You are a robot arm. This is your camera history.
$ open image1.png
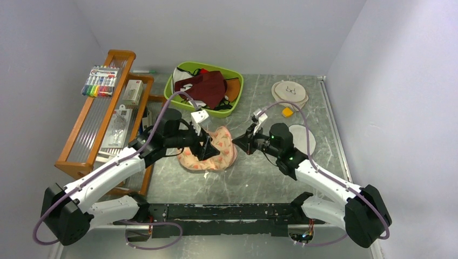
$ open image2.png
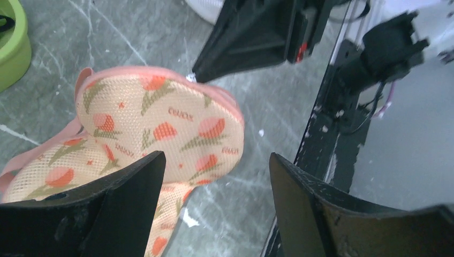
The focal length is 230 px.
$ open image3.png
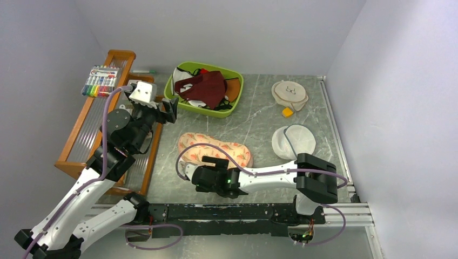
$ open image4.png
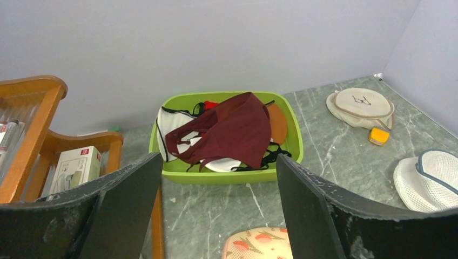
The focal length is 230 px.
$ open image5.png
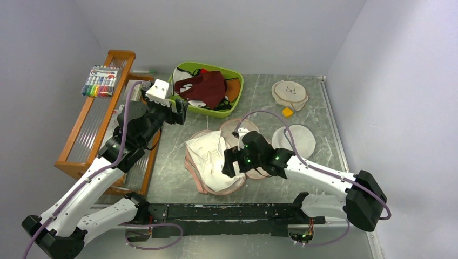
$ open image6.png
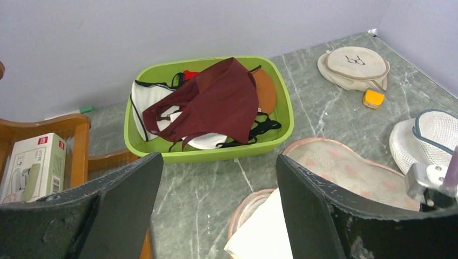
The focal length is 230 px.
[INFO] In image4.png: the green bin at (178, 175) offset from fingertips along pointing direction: 15.4 centimetres
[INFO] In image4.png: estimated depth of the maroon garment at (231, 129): 55.8 centimetres
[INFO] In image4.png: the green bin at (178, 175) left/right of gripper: left
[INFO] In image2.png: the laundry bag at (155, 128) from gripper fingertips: 8.8 centimetres
